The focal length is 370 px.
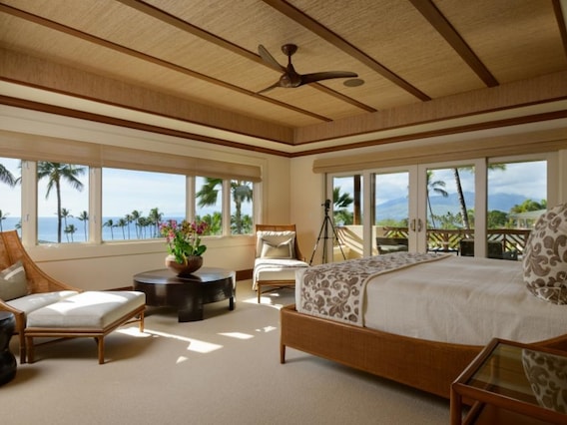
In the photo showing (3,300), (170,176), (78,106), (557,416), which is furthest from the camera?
(170,176)

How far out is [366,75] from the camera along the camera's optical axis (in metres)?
3.73

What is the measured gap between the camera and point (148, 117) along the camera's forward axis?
173 inches

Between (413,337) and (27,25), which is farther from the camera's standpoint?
(27,25)

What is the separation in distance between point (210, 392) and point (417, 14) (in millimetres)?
2895

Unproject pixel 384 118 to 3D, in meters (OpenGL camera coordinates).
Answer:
(1.37, 1.27, -4.92)

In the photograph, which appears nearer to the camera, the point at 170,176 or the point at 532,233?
the point at 532,233

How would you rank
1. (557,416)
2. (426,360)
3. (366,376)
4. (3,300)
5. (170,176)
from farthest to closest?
(170,176), (3,300), (366,376), (426,360), (557,416)

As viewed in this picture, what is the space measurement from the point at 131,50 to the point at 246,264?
12.3 ft

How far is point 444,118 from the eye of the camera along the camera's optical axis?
174 inches

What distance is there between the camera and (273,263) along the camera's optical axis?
15.6 ft

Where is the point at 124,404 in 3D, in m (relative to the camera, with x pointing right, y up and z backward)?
(-0.89, -1.08, -2.06)

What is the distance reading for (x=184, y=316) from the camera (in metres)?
3.61

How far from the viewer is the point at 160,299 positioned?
11.8 ft

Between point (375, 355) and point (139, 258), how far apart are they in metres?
3.53

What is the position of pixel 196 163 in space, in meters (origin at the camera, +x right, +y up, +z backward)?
(-1.26, 0.72, -5.31)

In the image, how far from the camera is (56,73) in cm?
346

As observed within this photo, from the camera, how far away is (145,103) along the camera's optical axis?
4.14 metres

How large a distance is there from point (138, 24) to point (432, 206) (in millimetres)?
4140

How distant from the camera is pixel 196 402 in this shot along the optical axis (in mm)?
2078

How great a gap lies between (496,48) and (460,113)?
1.21 meters

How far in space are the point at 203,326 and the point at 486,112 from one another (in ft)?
12.6

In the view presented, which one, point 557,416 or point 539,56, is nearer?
point 557,416
